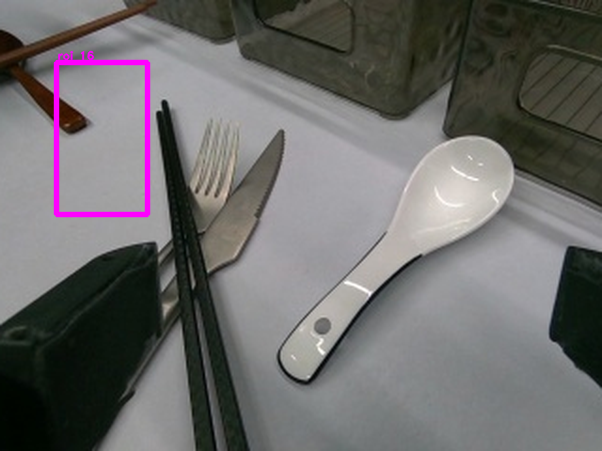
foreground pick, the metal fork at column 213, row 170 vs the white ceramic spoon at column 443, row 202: white ceramic spoon
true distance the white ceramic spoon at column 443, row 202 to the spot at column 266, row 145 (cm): 10.7
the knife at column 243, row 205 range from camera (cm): 20.2
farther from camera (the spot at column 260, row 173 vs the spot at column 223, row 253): spot at column 260, row 173
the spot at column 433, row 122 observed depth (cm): 23.3
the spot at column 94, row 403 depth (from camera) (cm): 6.5
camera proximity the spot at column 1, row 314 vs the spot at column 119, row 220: spot at column 1, row 314
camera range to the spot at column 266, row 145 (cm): 23.5
